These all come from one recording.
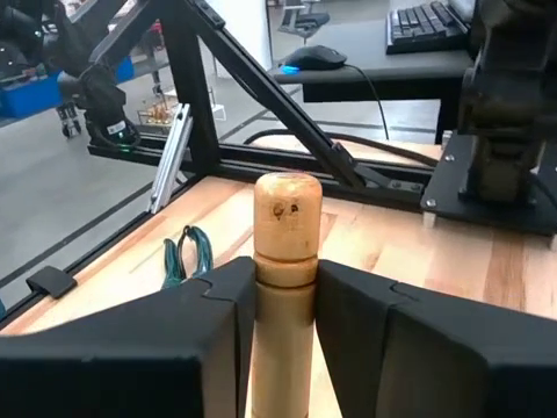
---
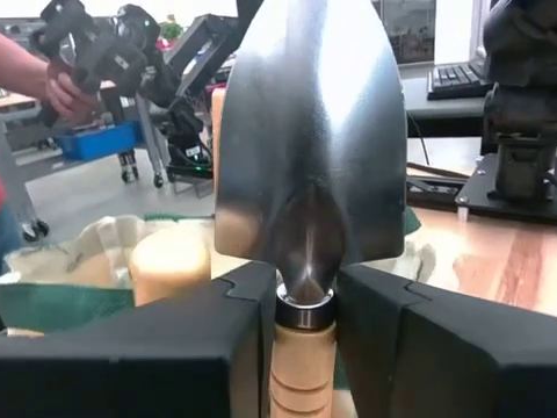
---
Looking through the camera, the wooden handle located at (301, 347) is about 9.4 centimetres away.
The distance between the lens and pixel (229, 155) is 10.1 centimetres.
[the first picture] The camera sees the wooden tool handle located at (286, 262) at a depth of 9.3 centimetres.
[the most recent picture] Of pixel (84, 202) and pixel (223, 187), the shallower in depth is pixel (223, 187).
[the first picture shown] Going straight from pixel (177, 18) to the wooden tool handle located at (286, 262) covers 43.8 centimetres.
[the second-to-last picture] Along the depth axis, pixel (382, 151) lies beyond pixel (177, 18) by 11.1 centimetres.
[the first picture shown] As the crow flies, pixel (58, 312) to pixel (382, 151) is 45.0 centimetres.
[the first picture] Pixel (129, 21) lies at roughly 62.6 centimetres from the camera.
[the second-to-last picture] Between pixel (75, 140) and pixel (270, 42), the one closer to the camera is pixel (75, 140).
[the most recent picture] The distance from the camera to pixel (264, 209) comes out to 10.0 centimetres.
